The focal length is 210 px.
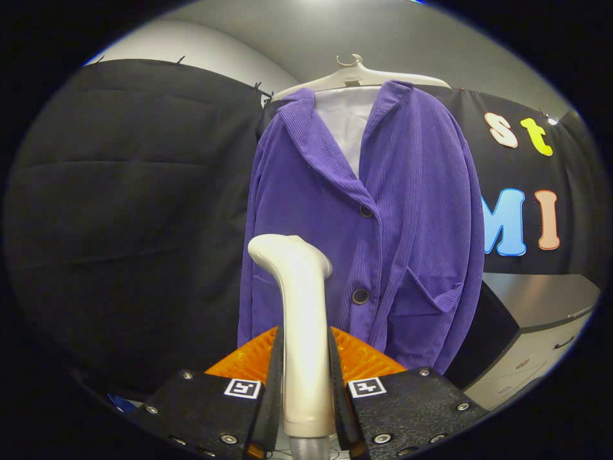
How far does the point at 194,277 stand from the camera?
765 mm

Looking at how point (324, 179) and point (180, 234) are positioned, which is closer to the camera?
point (324, 179)

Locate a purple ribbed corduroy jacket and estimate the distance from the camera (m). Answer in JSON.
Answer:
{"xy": [368, 223], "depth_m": 0.245}

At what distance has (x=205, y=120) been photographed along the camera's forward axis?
75.1 centimetres

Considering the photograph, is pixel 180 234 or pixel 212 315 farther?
pixel 212 315

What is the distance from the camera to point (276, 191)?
0.32 meters

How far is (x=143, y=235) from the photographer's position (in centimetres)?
58.3

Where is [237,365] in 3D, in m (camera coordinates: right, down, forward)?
(-0.035, 0.079, 0.081)

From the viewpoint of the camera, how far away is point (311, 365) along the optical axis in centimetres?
9.7

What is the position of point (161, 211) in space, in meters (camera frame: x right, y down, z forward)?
(-0.529, -0.082, 0.630)

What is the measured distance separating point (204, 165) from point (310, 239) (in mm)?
722

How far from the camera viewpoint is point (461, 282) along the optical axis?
200 millimetres

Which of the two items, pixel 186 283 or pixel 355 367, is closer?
pixel 355 367

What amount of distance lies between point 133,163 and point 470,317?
0.97m

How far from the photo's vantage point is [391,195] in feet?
0.79

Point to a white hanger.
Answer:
[358, 75]

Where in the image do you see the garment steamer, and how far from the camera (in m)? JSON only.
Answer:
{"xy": [301, 319], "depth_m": 0.124}

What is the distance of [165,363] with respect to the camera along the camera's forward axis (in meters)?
0.59

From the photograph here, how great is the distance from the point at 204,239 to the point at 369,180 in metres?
0.76

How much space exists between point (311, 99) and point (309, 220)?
25.2cm
